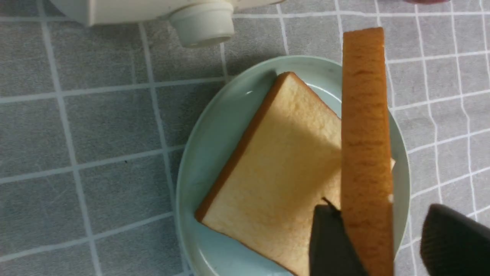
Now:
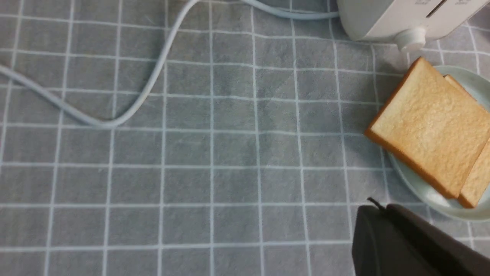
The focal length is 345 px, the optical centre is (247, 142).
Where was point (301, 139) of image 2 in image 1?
out of view
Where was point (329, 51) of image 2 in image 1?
[34, 52]
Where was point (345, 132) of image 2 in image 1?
[97, 230]
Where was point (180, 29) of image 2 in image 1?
out of view
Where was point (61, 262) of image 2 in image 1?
out of view
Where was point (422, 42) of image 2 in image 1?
[228, 31]
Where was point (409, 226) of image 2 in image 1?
on the gripper
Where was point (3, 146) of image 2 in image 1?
out of view
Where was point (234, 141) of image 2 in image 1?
out of view
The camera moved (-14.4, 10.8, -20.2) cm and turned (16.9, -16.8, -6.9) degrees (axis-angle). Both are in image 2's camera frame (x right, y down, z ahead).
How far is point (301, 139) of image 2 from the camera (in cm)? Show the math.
In image 1: out of view, so can't triangulate
Estimated depth ≈ 38.0 cm
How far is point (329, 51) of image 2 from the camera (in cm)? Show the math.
In image 1: (34, 52)
Lens distortion: small
With the camera's turn undone = (34, 52) rotated by (-16.9, 16.8, 6.9) degrees = (165, 145)
Parallax in x = 165 − 329 = -164 px
Pixels from centre = 165 − 247 = -82 px
Depth = (focal length × move right − pixels from centre × move ahead) / parallax = (345 × (-14.4) − (-82) × (-20.2)) / (-164) = (-4968 − 1656.4) / (-164) = -6624.4 / (-164) = 40.4 cm
